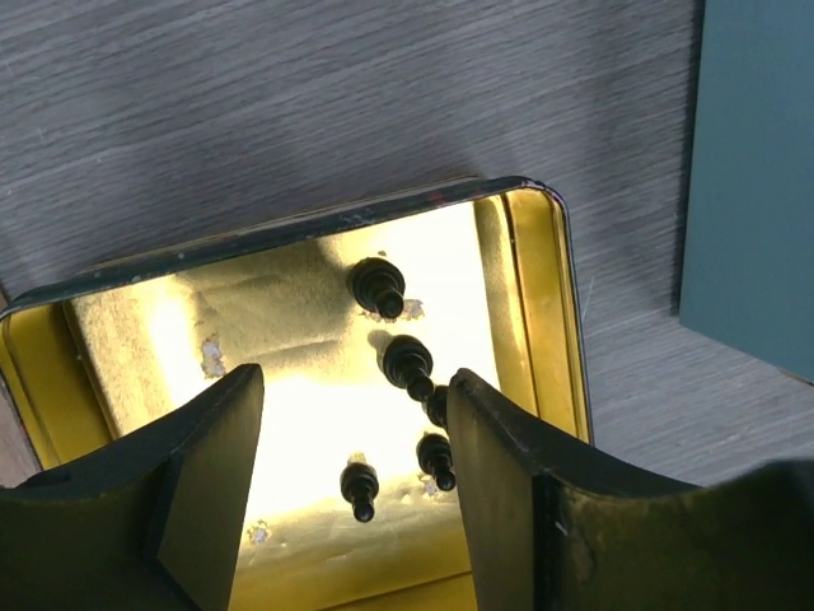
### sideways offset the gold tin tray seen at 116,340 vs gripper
88 millimeters left.

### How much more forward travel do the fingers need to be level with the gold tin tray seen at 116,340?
41 millimeters.

